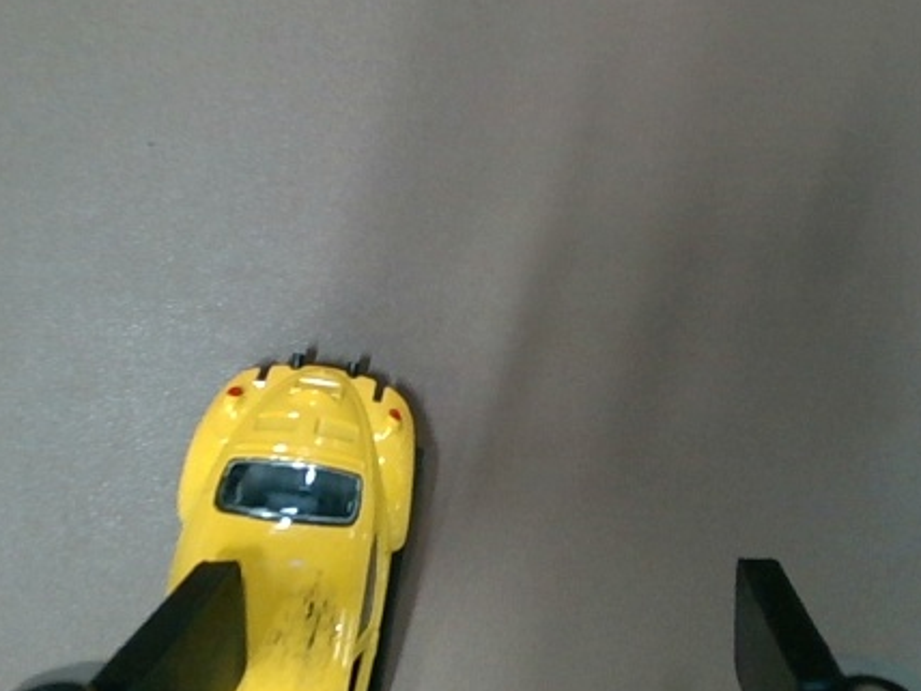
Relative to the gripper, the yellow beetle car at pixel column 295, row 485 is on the left.
